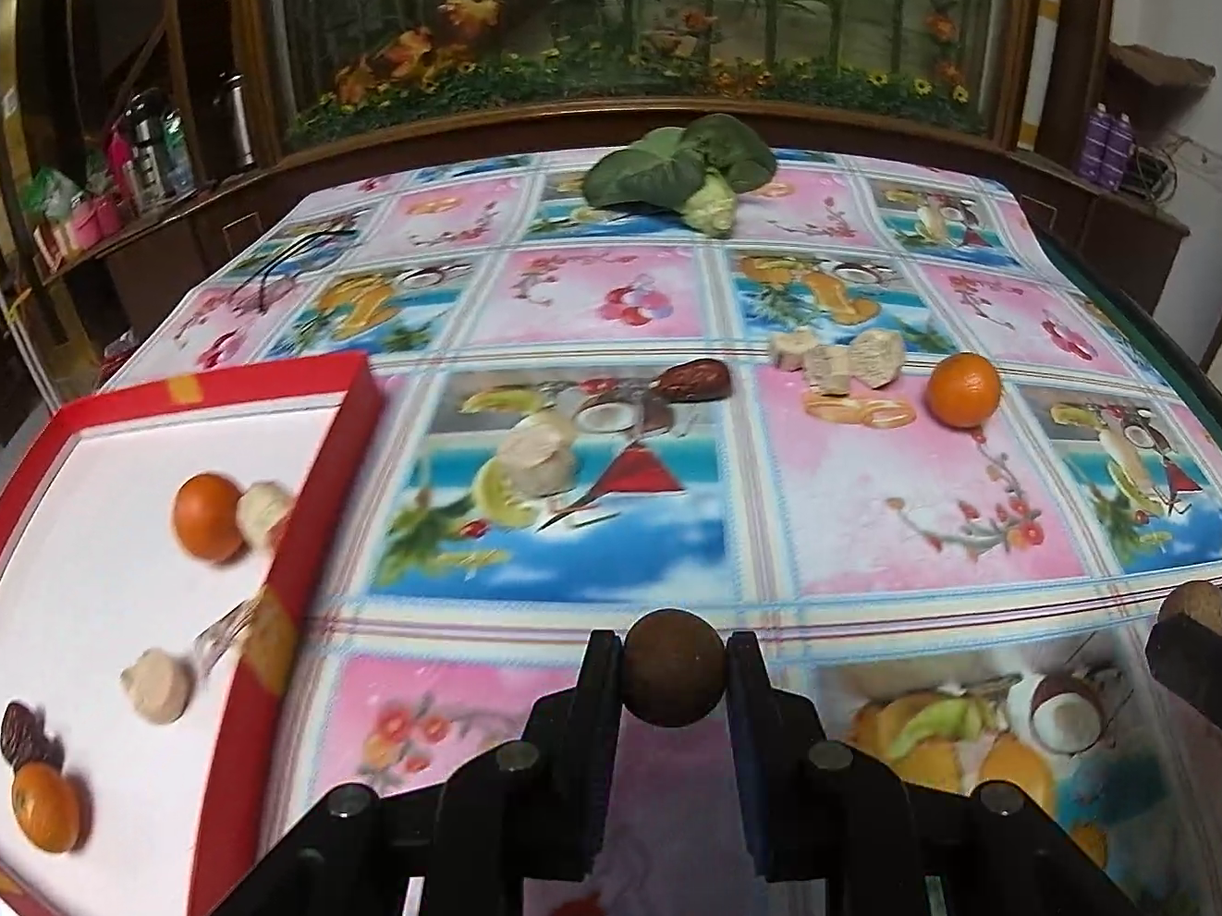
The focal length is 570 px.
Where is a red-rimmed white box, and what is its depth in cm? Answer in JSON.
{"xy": [264, 597], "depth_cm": 13.6}
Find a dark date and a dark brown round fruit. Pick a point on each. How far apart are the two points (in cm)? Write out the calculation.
Dark date: at (696, 380), depth ~ 23.2 cm
Dark brown round fruit: at (673, 677), depth ~ 10.8 cm
Difference across the image ~ 8.5 cm
Depth difference = 23.2 - 10.8 = 12.4 cm
Total distance = sqrt(difference across the image**2 + depth difference**2) = sqrt(8.5**2 + 12.4**2) = 15.0 cm
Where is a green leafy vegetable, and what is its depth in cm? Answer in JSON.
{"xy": [680, 172], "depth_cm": 35.4}
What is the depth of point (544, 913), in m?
0.110
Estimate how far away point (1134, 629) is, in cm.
16.2
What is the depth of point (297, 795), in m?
0.122
